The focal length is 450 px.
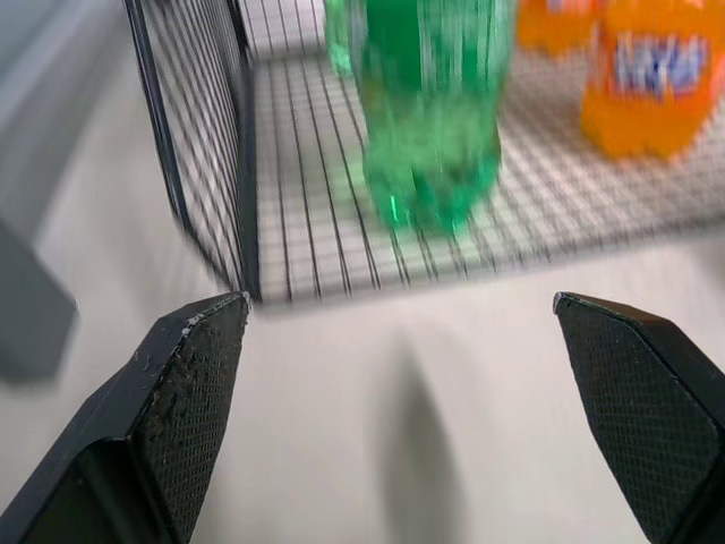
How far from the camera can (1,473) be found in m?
0.145

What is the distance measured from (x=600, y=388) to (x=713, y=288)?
0.127 meters

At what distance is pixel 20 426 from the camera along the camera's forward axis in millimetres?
156

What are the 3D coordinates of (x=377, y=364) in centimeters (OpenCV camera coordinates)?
(0.5, 3.2, 16.0)

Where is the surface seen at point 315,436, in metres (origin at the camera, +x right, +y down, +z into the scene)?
(-0.015, 0.053, 0.144)

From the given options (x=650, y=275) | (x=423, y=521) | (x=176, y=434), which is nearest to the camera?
(x=176, y=434)

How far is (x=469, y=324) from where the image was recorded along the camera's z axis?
16.9cm

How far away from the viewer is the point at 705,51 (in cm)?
19.3

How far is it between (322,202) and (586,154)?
0.465ft

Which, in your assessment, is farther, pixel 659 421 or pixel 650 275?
pixel 650 275

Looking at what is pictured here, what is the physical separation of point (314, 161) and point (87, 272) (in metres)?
0.124

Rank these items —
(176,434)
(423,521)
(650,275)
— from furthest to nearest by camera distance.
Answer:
(650,275)
(423,521)
(176,434)

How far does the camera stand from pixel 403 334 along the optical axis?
168 mm

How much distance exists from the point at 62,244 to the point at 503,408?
0.690 ft

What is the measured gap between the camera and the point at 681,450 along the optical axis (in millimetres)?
64

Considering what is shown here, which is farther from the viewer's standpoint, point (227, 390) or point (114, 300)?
point (114, 300)

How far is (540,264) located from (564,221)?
1.26 inches

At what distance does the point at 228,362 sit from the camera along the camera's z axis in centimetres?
9.0

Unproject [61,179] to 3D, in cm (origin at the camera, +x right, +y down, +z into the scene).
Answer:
(-16.8, -5.3, 24.7)

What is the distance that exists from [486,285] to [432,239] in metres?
0.034

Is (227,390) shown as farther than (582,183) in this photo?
No

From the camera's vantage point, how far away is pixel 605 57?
0.725ft

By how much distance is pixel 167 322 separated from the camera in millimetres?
75
